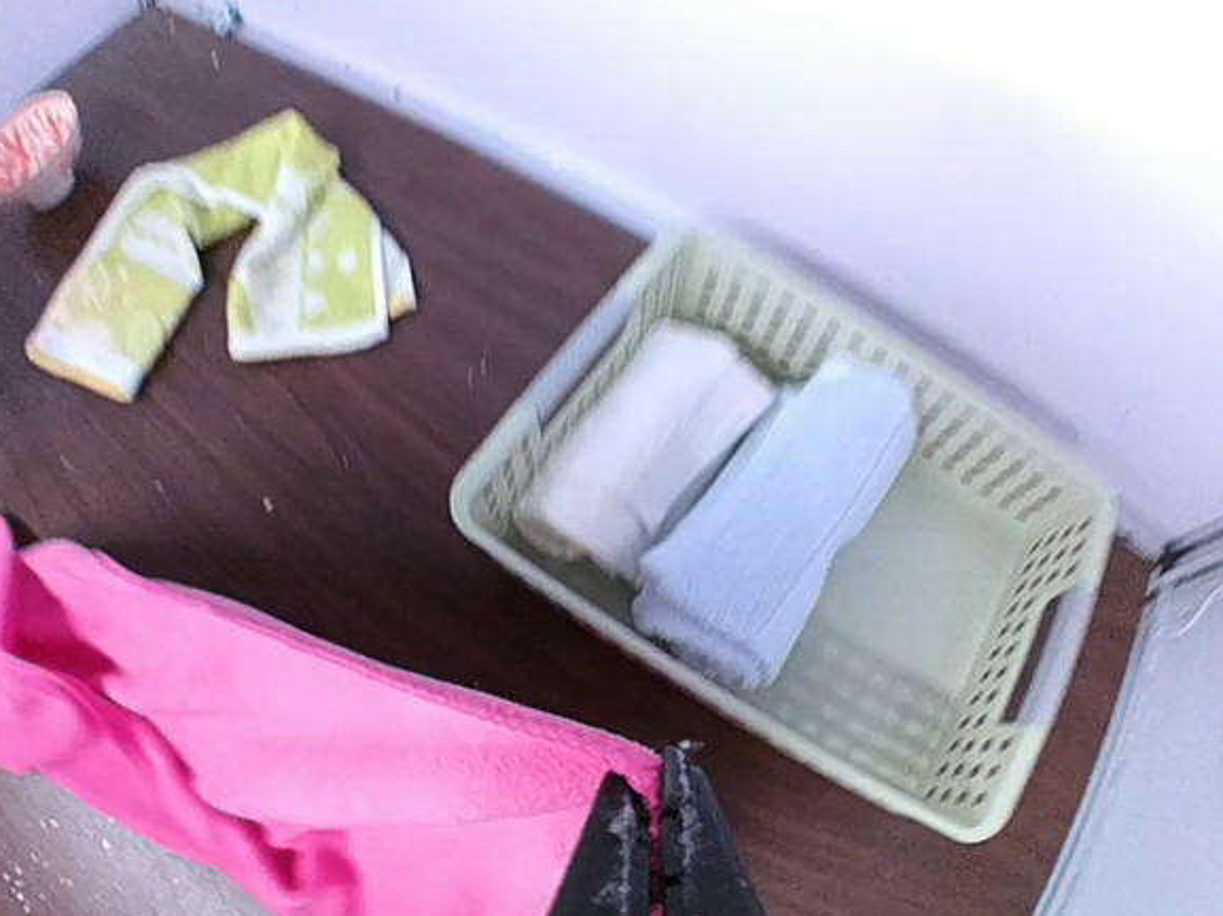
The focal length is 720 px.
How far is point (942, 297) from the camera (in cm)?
42.1
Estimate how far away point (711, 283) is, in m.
0.40
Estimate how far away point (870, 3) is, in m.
0.30
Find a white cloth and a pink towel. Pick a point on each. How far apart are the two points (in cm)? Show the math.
White cloth: pixel (687, 397), depth ≈ 36.9 cm
Pink towel: pixel (94, 681), depth ≈ 28.1 cm
Gap in the image plane ≈ 34.4 cm
Depth gap = 36.9 − 28.1 = 8.8 cm
Distance = √(gap in the image plane² + depth gap²) = √(34.4² + 8.8²) = 35.5 cm
